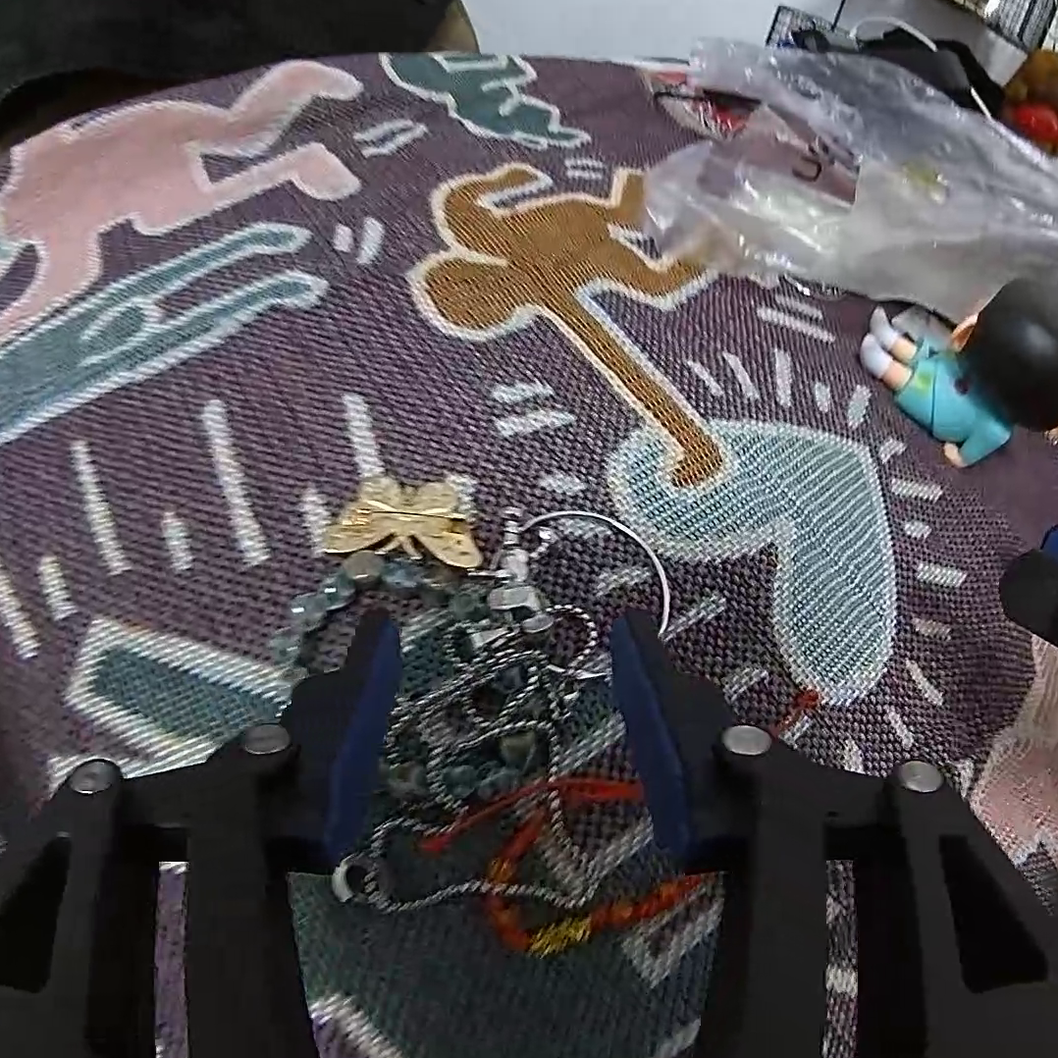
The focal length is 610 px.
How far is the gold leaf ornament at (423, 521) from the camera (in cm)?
16.5
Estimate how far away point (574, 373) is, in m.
0.208
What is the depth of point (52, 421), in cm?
16.7
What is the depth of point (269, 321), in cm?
20.1
